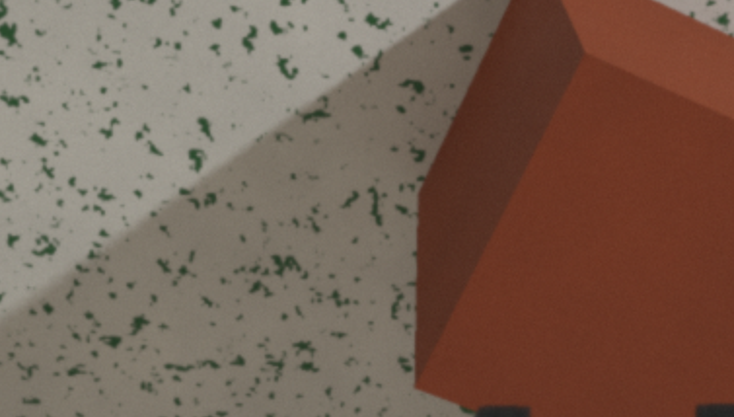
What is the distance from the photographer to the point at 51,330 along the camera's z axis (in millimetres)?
277

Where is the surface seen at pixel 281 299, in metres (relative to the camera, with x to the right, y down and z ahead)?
(-0.019, 0.021, 0.272)

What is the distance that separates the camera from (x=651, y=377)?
184mm

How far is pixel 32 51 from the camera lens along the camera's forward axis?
9.90 inches

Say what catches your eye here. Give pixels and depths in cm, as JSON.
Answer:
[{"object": "block", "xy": [639, 225], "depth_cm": 17.3}]

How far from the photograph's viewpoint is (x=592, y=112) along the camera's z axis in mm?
167

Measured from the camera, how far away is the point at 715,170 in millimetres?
169

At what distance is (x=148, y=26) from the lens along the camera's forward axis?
0.814 ft

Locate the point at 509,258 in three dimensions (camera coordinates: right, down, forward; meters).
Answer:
(0.021, 0.008, 0.177)

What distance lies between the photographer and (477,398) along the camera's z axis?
0.612ft

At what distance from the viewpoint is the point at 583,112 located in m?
0.167
